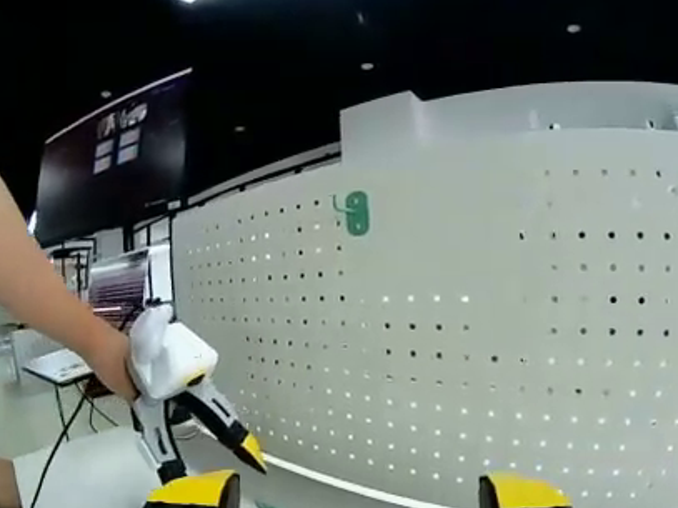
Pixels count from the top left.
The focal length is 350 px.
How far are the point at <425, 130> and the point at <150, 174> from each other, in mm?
2584 millimetres
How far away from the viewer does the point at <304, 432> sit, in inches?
15 inches
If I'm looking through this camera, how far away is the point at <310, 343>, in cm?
38 centimetres
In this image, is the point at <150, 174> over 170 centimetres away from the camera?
no
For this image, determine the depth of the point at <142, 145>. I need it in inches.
28 inches
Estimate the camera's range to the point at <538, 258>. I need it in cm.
25 centimetres
